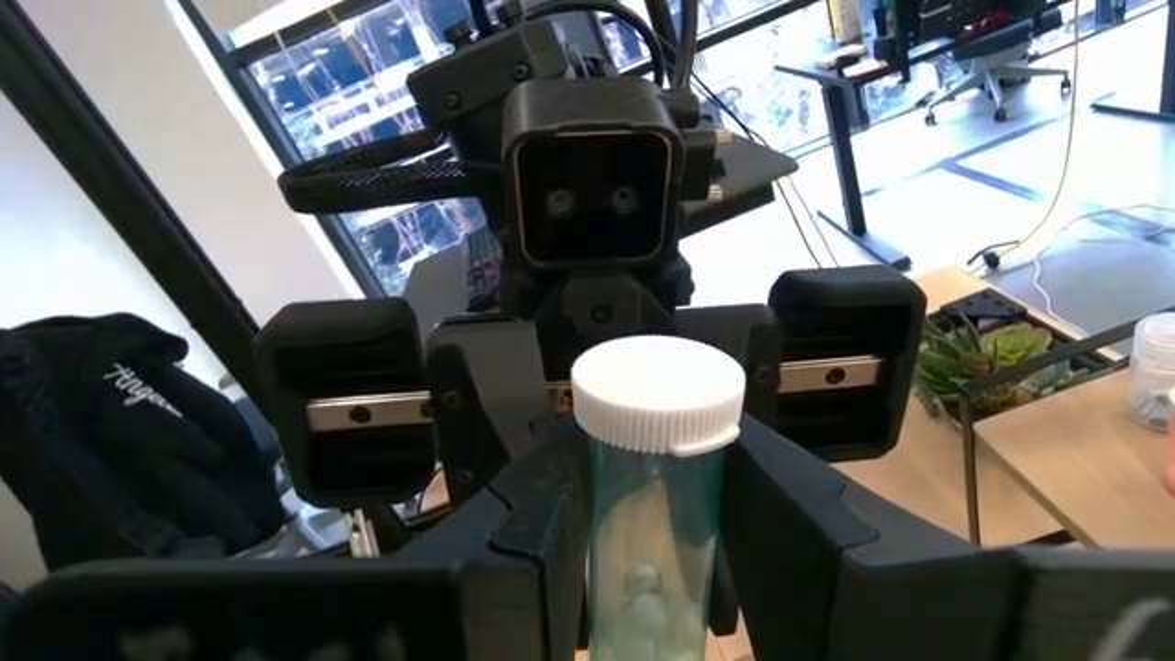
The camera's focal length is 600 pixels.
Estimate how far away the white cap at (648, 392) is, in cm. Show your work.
Real span: about 2.6 cm
Endpoints: (571, 384), (741, 403)
Span in pixels = sqrt((741 - 571)^2 + (403 - 384)^2) = 171 px
Depth = focal length * real span / span in pixels = 600 * 2.6 / 171 = 9.1 cm
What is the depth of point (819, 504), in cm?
6.9
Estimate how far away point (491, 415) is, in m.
0.156
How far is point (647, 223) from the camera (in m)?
0.166
